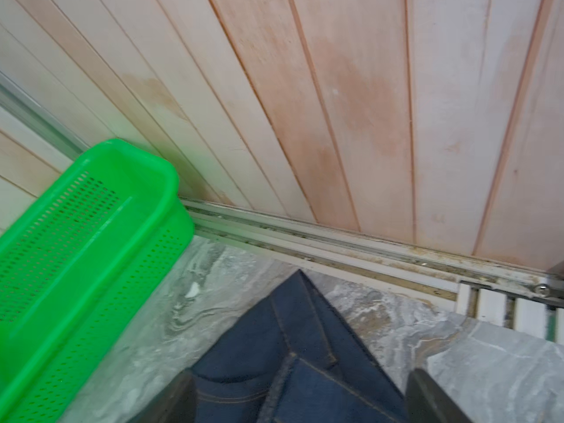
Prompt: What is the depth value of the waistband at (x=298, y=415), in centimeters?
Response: The distance from the camera to the waistband at (x=298, y=415) is 26.7 cm.

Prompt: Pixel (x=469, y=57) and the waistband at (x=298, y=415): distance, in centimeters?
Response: Straight-line distance, pixel (x=469, y=57) to the waistband at (x=298, y=415): 29.1 cm.

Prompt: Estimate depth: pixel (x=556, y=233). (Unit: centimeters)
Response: Pixel (x=556, y=233) has a depth from the camera of 23.0 cm.

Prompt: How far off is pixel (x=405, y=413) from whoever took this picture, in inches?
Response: Measured from the camera, pixel (x=405, y=413) is 9.3 in away.

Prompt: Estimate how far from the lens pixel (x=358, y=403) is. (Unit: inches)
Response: Pixel (x=358, y=403) lies at roughly 9.9 in from the camera.

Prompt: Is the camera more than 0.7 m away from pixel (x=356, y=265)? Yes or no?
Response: No.

